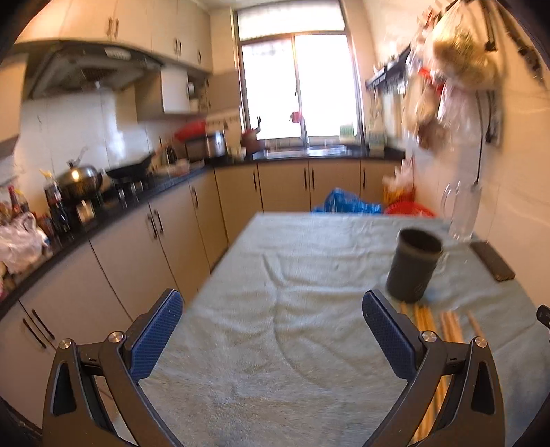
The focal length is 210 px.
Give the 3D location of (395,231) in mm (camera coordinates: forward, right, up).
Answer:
(503, 320, -21)

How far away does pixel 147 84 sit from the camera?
1.156 meters

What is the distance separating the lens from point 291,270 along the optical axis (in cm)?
40.4

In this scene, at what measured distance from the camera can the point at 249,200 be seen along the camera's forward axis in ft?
5.399

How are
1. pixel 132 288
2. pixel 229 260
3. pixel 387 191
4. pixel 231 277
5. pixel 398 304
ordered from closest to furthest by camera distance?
pixel 398 304, pixel 231 277, pixel 229 260, pixel 132 288, pixel 387 191

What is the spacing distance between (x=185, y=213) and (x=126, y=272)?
22.27 inches

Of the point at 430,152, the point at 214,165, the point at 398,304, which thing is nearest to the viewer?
the point at 398,304

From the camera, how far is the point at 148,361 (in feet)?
0.205

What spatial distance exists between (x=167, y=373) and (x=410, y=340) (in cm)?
28.2

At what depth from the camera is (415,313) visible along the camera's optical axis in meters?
0.260

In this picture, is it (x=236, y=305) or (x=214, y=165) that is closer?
(x=236, y=305)

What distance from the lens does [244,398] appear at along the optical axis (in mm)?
179

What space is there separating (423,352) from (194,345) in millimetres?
287

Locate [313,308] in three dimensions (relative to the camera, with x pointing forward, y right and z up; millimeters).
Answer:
(309, 60, -132)

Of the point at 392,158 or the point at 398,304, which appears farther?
the point at 392,158

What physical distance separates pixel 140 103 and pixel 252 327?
5.845ft

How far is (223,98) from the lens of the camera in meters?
1.826

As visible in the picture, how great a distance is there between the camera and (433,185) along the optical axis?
35.41 inches

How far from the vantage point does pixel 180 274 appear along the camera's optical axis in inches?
46.34

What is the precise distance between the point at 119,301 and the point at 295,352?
85.7 cm

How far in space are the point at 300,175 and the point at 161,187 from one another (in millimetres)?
930

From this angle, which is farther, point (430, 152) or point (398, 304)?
point (430, 152)

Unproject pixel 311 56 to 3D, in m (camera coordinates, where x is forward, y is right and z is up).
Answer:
(1.597, 0.358, 1.641)
